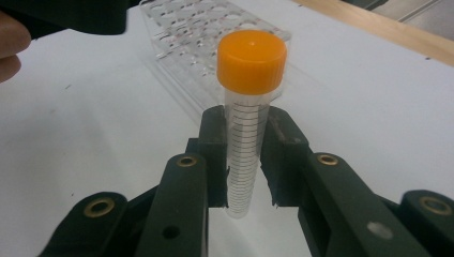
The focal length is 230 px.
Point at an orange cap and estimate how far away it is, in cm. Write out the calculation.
Location: (251, 49)
Opposite edges: (217, 62), (284, 62)
Apparent span = 284 − 217 = 67 px
Actual span ≈ 1.9 cm
Depth = focal length × actual span / apparent span = 230 × 1.9 / 67 = 6.5 cm
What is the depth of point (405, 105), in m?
0.237
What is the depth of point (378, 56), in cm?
28.9
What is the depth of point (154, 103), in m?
0.259
